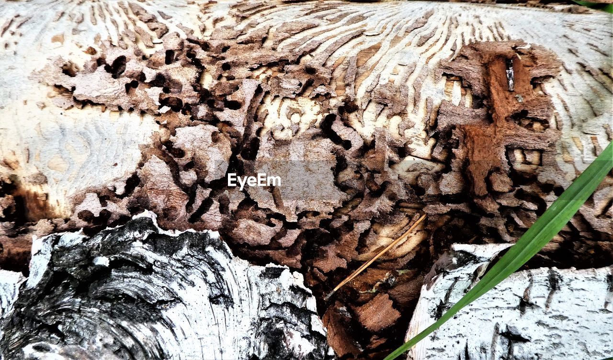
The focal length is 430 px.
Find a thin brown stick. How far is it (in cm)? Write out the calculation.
Pixel: (376, 258)
Opposite edges: (325, 298), (425, 216)
Size in the image = sqrt((425 - 325)^2 + (298 - 216)^2) = 129 px
True size ≈ 7.0 cm
Distance from the camera = focal length * true size / size in the image = 430 * 7.0 / 129 = 23.3 cm
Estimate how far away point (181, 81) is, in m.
0.233
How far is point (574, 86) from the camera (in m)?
0.221
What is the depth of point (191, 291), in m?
0.205
